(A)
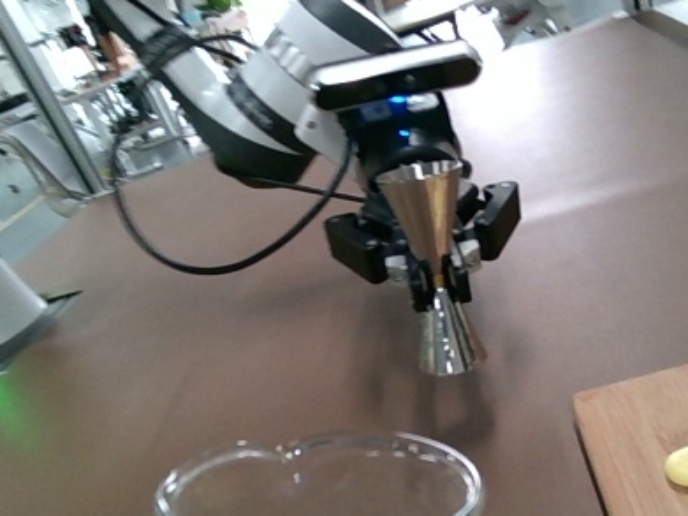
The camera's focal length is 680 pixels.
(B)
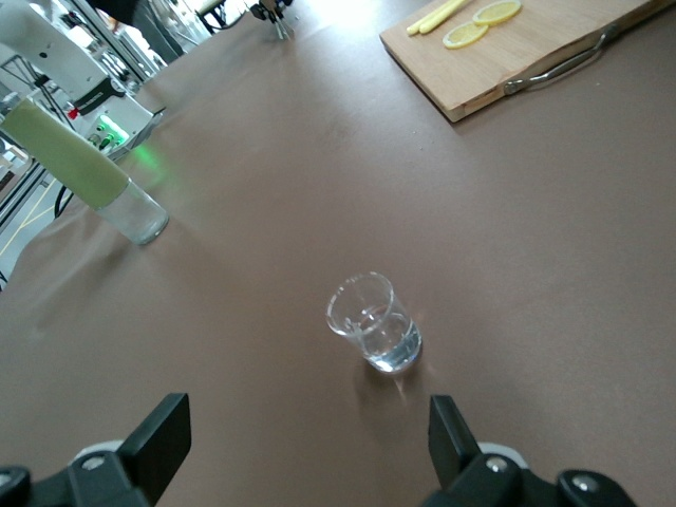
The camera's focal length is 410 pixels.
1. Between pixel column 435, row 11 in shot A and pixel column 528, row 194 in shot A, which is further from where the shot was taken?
Pixel column 435, row 11 in shot A, by depth.
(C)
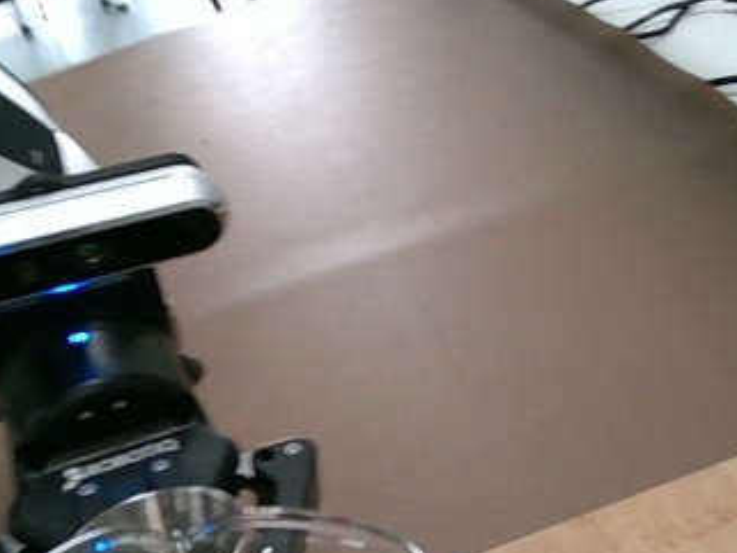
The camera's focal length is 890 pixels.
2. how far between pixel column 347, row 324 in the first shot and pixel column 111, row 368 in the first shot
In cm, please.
Somewhere around 26.3 cm.
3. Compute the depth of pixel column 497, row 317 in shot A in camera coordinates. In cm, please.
51.9 cm from the camera.
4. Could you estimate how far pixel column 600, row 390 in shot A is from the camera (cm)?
37.9 cm.
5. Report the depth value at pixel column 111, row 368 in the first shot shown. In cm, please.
The camera is 70.1 cm from pixel column 111, row 368 in the first shot shown.
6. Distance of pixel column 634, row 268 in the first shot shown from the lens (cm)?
About 50.8 cm from the camera.
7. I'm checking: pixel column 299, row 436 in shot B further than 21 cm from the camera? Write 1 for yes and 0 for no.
1
